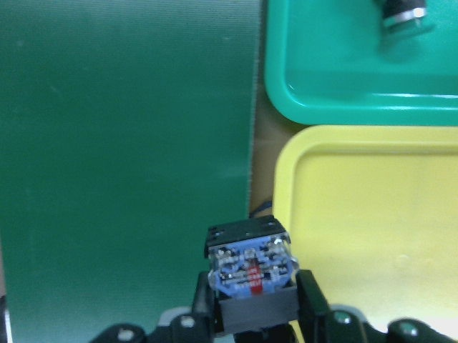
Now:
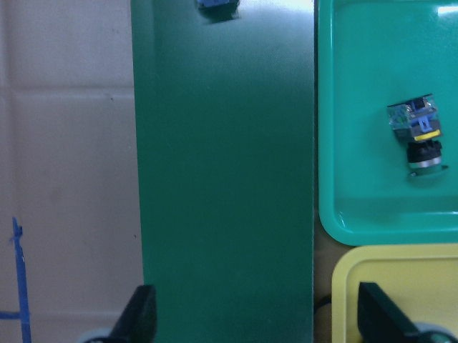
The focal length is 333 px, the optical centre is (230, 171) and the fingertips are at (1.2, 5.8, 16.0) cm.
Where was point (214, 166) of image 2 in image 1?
out of view
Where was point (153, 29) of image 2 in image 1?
out of view
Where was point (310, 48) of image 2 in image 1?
out of view
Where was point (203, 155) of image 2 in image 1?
out of view
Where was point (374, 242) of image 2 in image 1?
[333, 121]
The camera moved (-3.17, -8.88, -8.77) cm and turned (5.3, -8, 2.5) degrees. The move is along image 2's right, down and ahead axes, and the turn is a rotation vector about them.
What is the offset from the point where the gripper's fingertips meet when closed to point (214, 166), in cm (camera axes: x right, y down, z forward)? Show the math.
In image 1: out of view, so can't triangulate
Depth ≈ 27.9 cm
Right of the camera = (x - centre x) × depth / focal length = (214 - 230) × 27.9 / 333 = -1.3 cm
Down from the camera = (y - centre y) × depth / focal length = (166 - 171) × 27.9 / 333 = -0.4 cm
Offset = (right, down, depth) - fingertips = (-1.3, -0.4, 27.9) - (1.2, 5.8, 16.0) = (-2.5, -6.2, 11.9) cm
Between the fingers? no
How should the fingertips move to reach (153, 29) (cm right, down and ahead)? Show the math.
In image 1: out of view, so can't triangulate
Depth ≈ 26.8 cm
Right of the camera = (x - centre x) × depth / focal length = (153 - 230) × 26.8 / 333 = -6.2 cm
Down from the camera = (y - centre y) × depth / focal length = (29 - 171) × 26.8 / 333 = -11.4 cm
Offset = (right, down, depth) - fingertips = (-6.2, -11.4, 26.8) - (1.2, 5.8, 16.0) = (-7.4, -17.2, 10.8) cm
Between the fingers? no
